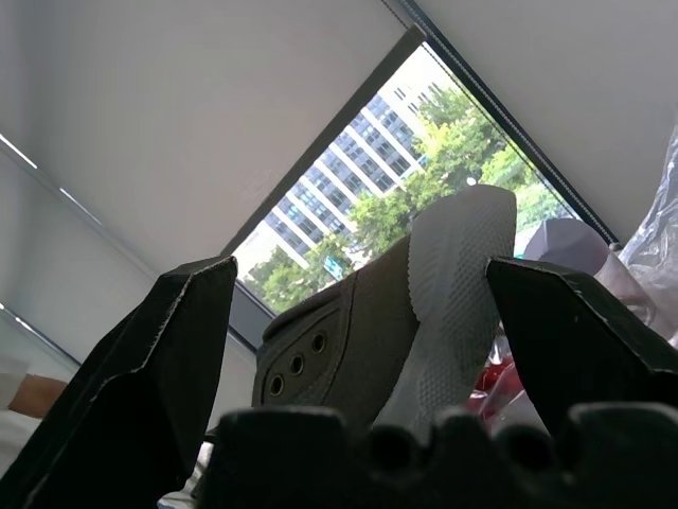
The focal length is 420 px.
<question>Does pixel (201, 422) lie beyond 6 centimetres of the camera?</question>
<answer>yes</answer>
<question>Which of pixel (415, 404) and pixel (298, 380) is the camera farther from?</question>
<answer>pixel (298, 380)</answer>
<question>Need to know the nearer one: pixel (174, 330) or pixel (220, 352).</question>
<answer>pixel (174, 330)</answer>
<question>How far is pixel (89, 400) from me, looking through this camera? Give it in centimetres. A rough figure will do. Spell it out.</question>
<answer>five centimetres</answer>
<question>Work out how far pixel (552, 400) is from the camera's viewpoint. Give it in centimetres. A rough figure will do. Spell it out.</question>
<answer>eight centimetres</answer>
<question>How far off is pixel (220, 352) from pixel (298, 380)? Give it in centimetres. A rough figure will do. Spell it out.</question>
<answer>six centimetres</answer>
